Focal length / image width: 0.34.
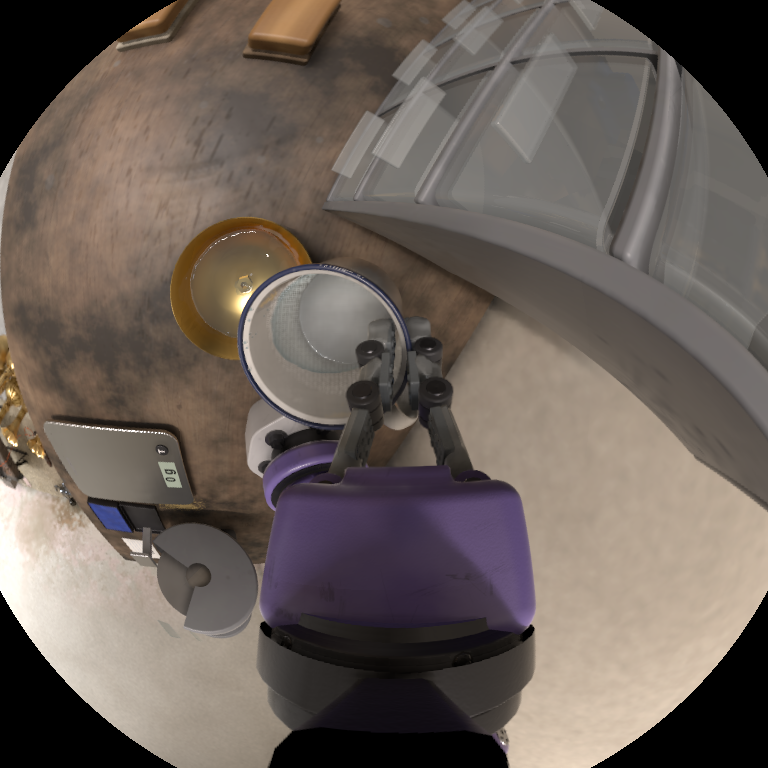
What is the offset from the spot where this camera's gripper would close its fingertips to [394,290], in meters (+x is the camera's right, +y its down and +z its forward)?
(-0.002, -0.038, 0.022)

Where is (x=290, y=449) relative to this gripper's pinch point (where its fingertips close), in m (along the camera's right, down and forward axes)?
(-0.097, 0.081, 0.106)

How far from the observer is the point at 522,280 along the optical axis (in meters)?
0.07

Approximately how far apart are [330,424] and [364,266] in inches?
3.62

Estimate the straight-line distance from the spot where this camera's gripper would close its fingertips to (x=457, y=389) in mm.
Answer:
273

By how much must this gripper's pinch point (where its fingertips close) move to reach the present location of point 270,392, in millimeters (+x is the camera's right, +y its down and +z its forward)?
(-71, 23, 9)

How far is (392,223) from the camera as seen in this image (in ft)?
0.35

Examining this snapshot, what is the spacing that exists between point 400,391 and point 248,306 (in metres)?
0.08

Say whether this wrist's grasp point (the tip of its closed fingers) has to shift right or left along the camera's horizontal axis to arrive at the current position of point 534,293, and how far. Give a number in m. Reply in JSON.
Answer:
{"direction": "right", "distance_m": 0.048}

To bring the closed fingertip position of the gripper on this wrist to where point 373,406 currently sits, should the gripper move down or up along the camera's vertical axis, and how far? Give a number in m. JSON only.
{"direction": "down", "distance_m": 0.027}

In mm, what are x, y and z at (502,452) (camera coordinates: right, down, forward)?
(152, 88, 306)

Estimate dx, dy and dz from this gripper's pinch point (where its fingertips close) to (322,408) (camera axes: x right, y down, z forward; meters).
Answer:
(-0.044, 0.033, 0.024)

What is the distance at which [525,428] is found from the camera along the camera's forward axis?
0.936 ft

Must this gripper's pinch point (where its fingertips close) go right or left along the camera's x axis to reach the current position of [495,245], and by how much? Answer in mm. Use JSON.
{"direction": "right", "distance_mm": 19}

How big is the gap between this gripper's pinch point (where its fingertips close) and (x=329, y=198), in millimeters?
154

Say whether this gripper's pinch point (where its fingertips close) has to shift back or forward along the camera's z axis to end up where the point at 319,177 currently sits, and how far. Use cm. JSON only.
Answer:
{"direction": "forward", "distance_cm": 3.7}

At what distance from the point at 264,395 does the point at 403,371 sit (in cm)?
7.7

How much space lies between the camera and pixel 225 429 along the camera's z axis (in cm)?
27.9

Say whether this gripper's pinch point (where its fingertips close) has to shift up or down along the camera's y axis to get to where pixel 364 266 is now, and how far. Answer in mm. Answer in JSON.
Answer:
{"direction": "up", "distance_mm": 48}

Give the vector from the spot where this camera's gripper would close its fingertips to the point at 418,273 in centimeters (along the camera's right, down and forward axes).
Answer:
(2.9, -10.1, 13.7)
